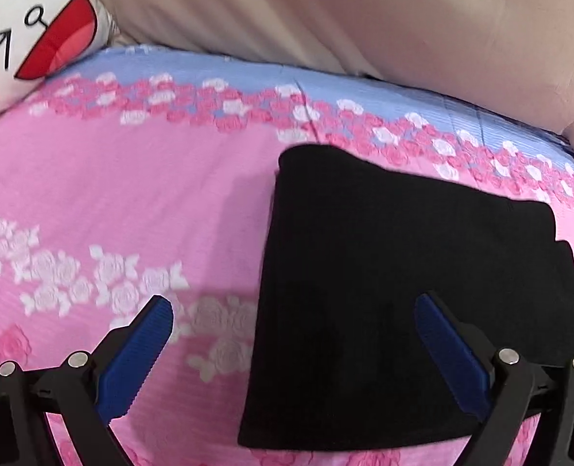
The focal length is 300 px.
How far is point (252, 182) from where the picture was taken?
26.5 centimetres

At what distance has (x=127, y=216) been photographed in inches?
8.68

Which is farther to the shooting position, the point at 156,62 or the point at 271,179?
the point at 156,62

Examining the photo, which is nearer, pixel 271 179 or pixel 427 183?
pixel 427 183

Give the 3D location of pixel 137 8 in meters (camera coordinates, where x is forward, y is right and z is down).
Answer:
(0.352, -0.258, -0.372)

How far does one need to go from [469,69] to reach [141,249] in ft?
1.499

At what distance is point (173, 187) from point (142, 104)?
0.169 metres

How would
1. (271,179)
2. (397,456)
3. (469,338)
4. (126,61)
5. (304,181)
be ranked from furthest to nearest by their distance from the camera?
1. (126,61)
2. (271,179)
3. (304,181)
4. (397,456)
5. (469,338)

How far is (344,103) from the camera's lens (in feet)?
1.246

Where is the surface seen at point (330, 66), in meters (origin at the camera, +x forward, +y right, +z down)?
(0.415, 0.067, -0.260)

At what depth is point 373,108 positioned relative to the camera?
382mm

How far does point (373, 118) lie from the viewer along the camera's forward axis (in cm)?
36.8

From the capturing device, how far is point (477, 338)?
73 millimetres

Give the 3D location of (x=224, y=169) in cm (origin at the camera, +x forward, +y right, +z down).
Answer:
(27.2, -5.8, -5.8)

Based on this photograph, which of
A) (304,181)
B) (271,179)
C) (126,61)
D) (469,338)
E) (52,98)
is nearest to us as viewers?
(469,338)

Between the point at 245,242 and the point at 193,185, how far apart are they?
0.077m

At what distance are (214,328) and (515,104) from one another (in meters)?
0.529

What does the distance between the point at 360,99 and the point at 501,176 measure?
23.4 centimetres

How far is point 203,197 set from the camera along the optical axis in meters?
0.247

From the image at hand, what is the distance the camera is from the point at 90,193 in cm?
22.8

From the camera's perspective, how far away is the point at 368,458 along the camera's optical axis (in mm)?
137

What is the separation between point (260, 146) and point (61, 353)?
0.262 m
